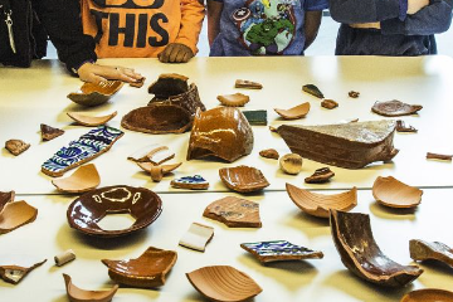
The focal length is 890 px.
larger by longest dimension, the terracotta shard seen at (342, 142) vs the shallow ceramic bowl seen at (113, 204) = The terracotta shard
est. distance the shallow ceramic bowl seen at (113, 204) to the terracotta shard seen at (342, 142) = 47 centimetres
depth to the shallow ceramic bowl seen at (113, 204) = 159 centimetres
